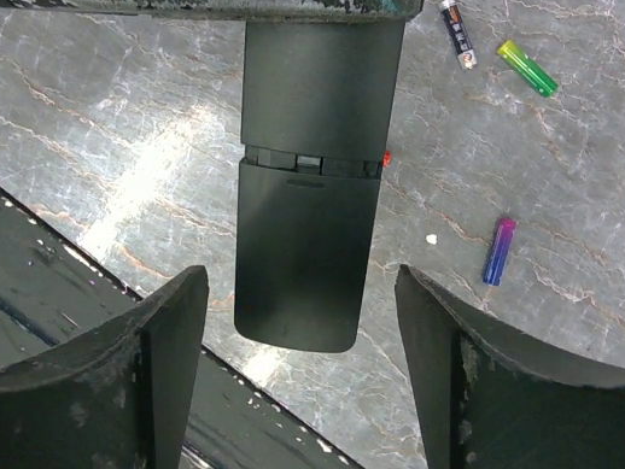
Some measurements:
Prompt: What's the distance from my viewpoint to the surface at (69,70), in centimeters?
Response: Approximately 28.8 centimeters.

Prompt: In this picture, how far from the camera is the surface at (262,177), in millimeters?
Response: Approximately 122 millimeters.

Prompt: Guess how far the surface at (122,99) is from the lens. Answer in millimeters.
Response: Approximately 291 millimeters.

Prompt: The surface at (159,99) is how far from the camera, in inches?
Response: Approximately 11.5 inches.

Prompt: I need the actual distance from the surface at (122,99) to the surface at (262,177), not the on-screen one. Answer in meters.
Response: Approximately 0.212 meters.

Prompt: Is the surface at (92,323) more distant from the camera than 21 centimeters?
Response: Yep.

